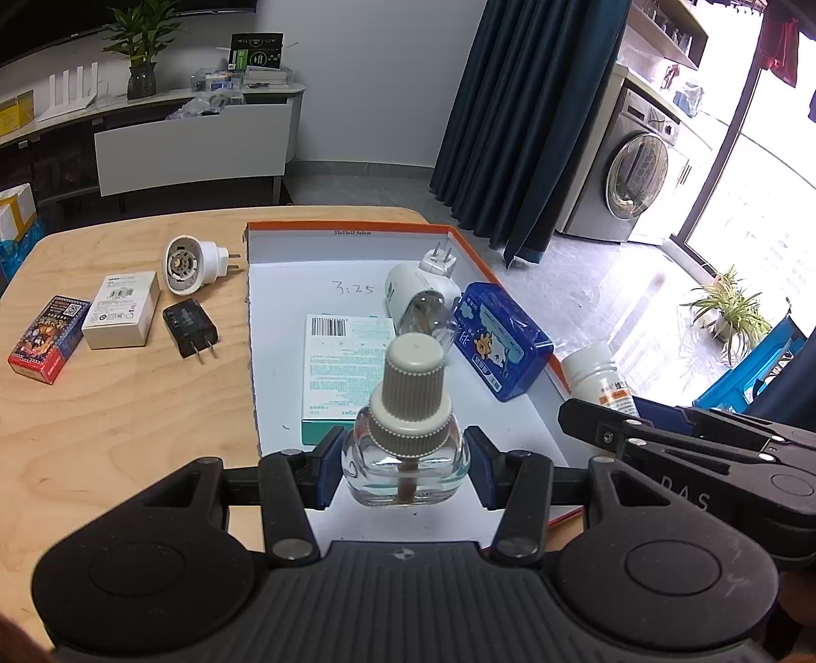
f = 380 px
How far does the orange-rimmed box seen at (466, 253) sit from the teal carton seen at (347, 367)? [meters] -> 0.212 m.
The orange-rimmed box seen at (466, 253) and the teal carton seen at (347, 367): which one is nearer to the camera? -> The teal carton.
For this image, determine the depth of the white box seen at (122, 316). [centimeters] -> 24.9 cm.
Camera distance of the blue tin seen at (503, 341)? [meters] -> 0.299 m.
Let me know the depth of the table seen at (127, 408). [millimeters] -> 225 mm.
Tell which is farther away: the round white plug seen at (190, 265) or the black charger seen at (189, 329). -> The round white plug.
